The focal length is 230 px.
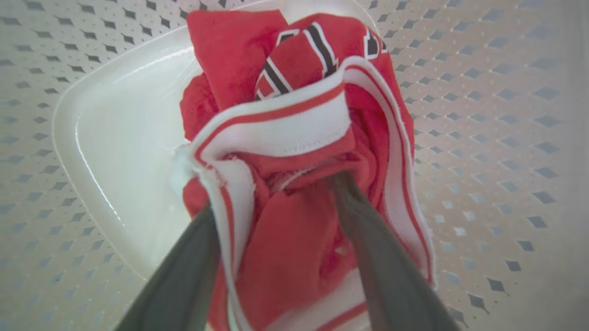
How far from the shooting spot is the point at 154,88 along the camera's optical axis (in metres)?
0.178

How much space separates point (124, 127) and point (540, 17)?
25.5 cm

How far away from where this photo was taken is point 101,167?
17.7 centimetres

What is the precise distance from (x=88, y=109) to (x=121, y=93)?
0.086 ft

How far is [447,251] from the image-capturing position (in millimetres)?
143

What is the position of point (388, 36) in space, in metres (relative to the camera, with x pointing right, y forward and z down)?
(0.067, 0.159, -0.087)

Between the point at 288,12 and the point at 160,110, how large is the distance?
12.5 centimetres

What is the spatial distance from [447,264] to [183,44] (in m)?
0.233

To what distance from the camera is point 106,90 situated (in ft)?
0.550

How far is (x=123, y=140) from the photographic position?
18.0cm

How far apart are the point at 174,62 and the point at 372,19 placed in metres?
0.150

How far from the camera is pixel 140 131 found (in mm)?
182

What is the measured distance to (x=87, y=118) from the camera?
167 millimetres

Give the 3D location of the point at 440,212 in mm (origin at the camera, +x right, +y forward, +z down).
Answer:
(104, 158, 38)

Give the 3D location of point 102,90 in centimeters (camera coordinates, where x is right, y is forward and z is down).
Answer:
(-14.3, 16.6, -5.2)

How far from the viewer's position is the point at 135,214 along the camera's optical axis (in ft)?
0.631

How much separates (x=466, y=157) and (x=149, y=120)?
0.762 ft

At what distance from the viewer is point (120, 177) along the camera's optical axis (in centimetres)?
18.5
